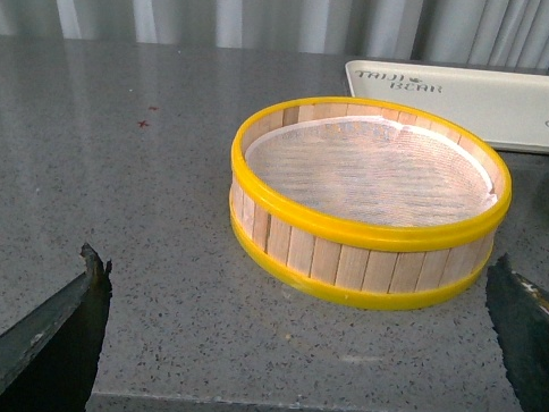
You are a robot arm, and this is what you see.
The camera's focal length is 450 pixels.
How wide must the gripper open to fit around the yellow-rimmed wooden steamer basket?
About 18.1 cm.

